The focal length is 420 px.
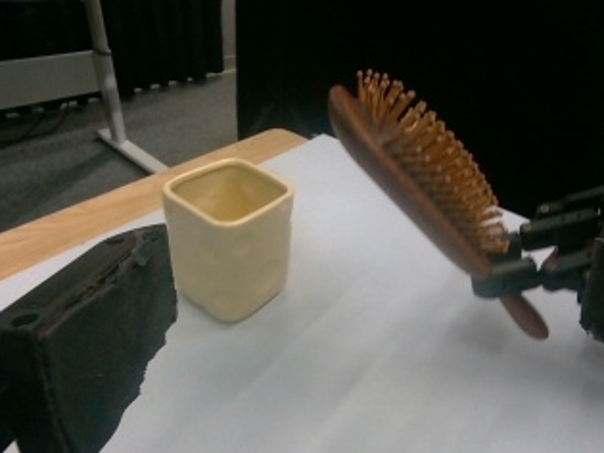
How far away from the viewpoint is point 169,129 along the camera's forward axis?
2.027m

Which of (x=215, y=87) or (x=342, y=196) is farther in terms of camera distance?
(x=215, y=87)

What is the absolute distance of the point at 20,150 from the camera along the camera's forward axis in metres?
1.764

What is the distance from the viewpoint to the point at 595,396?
1.073 ft

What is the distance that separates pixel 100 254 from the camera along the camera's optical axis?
7.9 centimetres

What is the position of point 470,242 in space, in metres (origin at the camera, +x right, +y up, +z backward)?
(0.095, -0.009, -0.227)

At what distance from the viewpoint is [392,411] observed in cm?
30.7

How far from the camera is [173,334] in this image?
0.350 metres

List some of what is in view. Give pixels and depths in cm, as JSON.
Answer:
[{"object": "cream square ceramic cup", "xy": [231, 235], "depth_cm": 30.1}]

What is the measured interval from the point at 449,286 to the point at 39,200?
1.538 metres

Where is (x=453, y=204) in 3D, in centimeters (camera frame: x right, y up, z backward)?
(8.1, 1.2, -21.7)

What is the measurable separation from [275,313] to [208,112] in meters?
2.001

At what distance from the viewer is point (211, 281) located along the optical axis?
333 mm

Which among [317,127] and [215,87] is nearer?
[317,127]

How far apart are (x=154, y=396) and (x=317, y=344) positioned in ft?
0.424

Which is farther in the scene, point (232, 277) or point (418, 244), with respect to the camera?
point (418, 244)

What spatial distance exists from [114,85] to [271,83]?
63.0 cm

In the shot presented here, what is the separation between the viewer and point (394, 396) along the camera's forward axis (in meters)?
0.317
